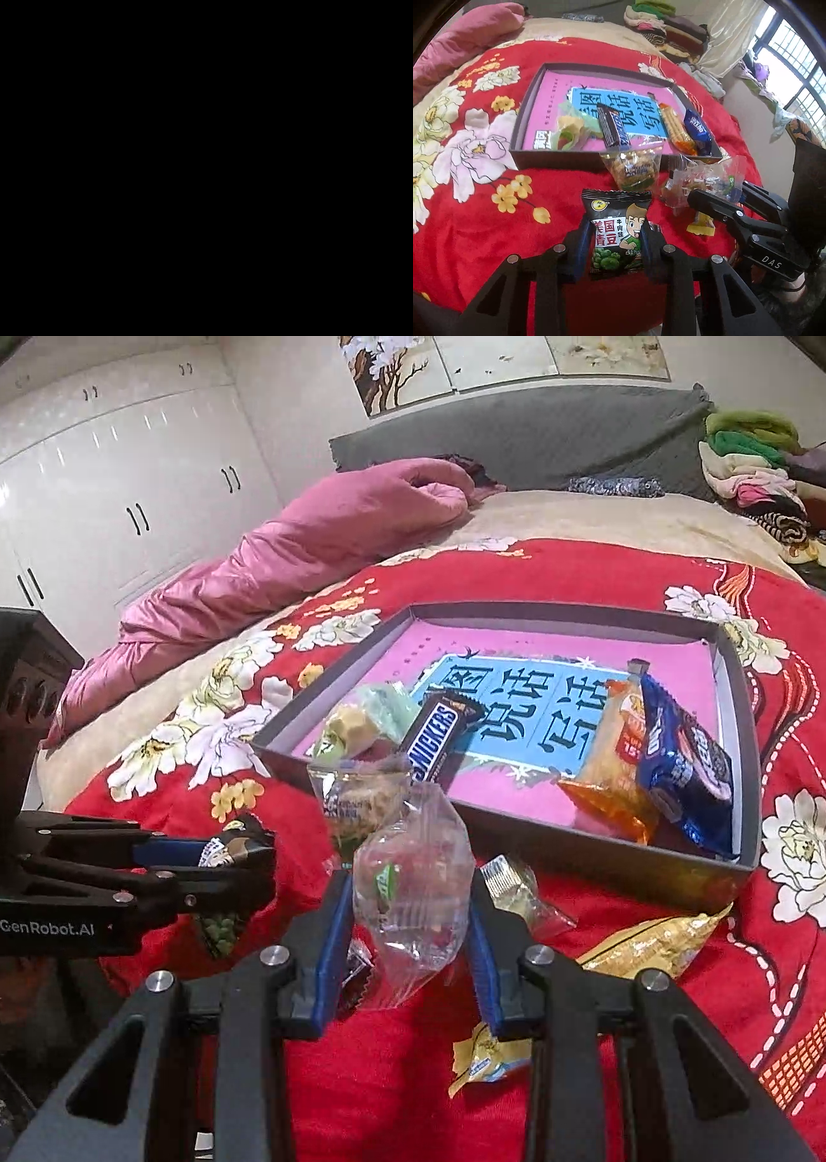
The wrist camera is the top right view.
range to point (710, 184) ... 12 cm
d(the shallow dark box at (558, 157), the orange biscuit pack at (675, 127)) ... 18 cm
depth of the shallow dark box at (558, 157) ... 15 cm
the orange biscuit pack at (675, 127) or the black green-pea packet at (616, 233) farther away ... the orange biscuit pack
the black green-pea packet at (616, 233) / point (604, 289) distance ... 8 cm
